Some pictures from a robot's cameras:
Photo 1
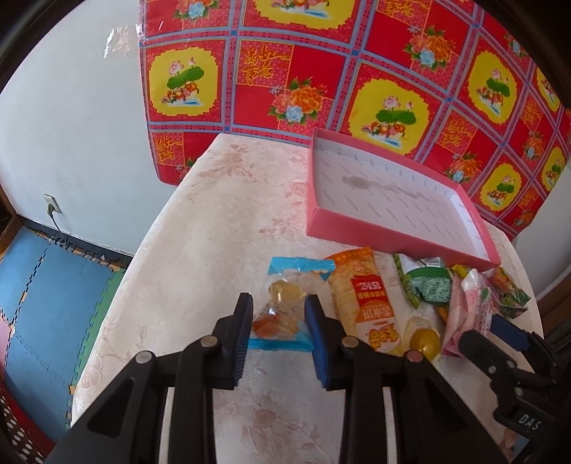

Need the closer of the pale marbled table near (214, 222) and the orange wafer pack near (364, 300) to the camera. The orange wafer pack.
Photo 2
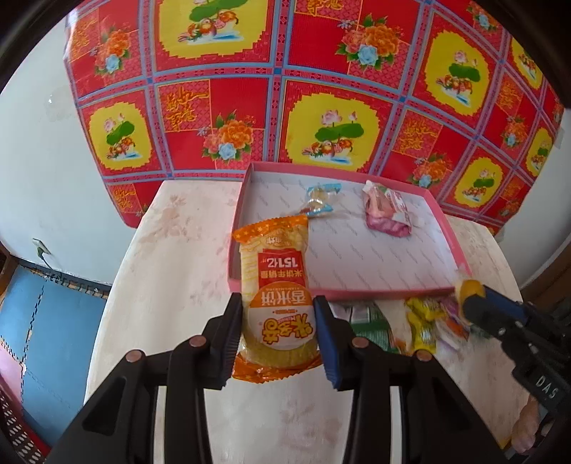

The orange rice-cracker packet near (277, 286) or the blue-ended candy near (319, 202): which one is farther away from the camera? The blue-ended candy.
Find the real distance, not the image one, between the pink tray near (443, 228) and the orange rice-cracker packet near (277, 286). About 28.0 centimeters.
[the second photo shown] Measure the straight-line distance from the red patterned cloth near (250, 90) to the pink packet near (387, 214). About 21.3 centimeters.
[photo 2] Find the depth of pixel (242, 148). About 25.8 centimeters.
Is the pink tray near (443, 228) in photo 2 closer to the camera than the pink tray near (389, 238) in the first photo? No.
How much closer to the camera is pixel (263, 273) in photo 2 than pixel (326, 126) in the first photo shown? 14.9 centimeters.
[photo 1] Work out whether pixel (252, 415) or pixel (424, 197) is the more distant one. Pixel (424, 197).
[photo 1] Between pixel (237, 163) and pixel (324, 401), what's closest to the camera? Pixel (324, 401).
